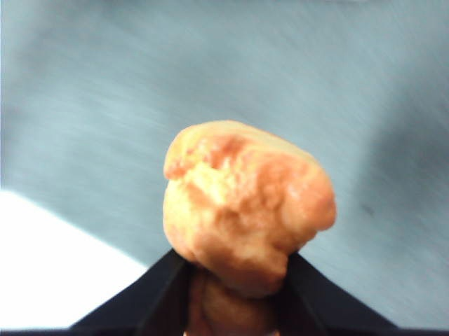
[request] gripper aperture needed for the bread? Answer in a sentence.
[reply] To grasp the bread, the gripper must open about 46 mm.
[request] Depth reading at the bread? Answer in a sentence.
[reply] The estimated depth of the bread from the camera is 80 mm.
